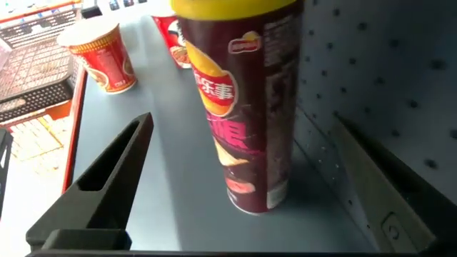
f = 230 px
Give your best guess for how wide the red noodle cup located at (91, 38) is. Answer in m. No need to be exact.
Roughly 0.08 meters
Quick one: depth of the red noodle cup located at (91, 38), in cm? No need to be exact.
Roughly 33 centimeters
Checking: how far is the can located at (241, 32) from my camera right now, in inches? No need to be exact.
Roughly 4 inches
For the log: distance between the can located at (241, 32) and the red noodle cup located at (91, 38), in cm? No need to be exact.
Roughly 32 centimeters
